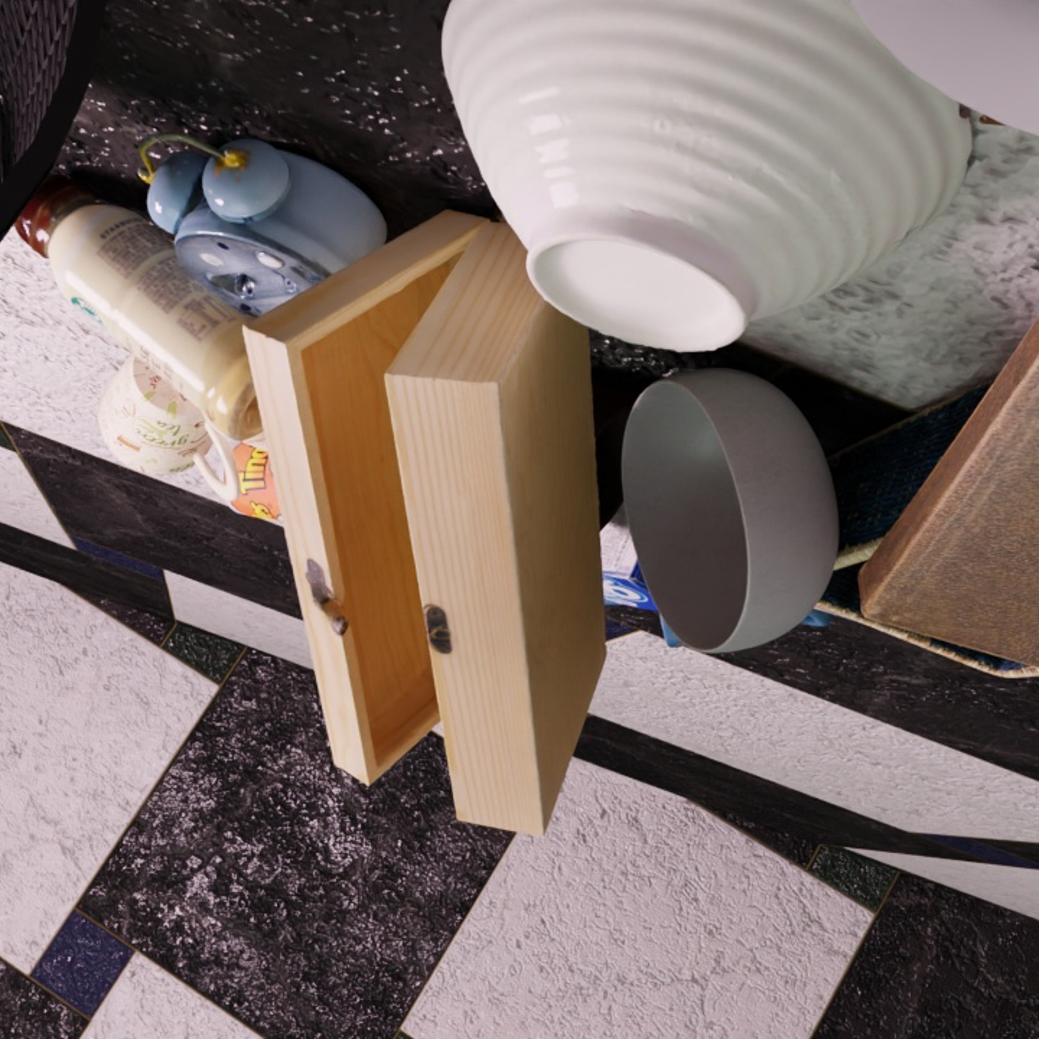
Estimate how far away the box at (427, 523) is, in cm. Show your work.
Edge pixels: (407, 232), (529, 834)
Real size ≈ 27.5 cm
Size in pixels = √((529 - 407)² + (834 - 232)²) = 614 px
Focal length ≈ 1320 px
Distance = focal length · real size / size in pixels = 1320 · 27.5 / 614 = 59.1 cm
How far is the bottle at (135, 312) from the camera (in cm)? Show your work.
Edge pixels: (17, 218), (261, 431)
Real size ≈ 16.0 cm
Size in pixels = √((261 - 17)² + (431 - 218)²) = 324 px
Distance = focal length · real size / size in pixels = 1320 · 16.0 / 324 = 65.2 cm
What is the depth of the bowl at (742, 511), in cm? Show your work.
Edge pixels: (730, 369), (730, 653)
Real size ≈ 13.4 cm
Size in pixels = 653 - 369 = 284 px
Distance = focal length · real size / size in pixels = 1320 · 13.4 / 284 = 62.3 cm
